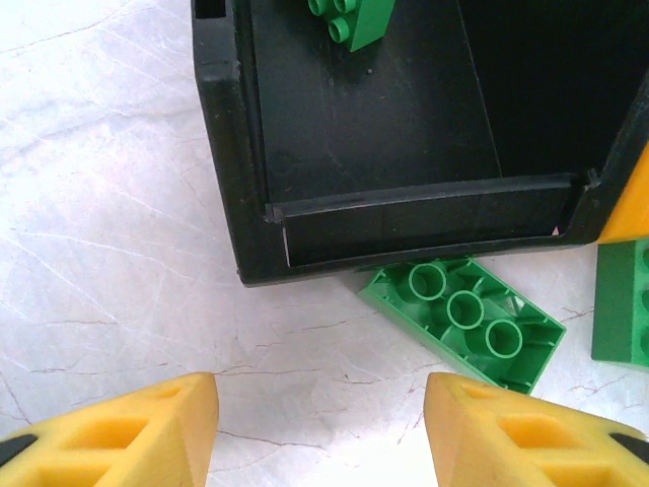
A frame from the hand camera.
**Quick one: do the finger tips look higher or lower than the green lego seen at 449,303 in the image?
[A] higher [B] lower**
[B] lower

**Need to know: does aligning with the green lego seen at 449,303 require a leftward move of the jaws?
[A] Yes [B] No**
[B] No

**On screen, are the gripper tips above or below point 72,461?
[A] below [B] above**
[B] above

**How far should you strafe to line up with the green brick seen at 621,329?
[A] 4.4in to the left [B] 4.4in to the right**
[B] 4.4in to the right

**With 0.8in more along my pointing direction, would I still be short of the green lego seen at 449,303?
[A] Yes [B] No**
[A] Yes

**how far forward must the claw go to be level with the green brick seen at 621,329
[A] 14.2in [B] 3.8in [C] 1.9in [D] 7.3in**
[C] 1.9in

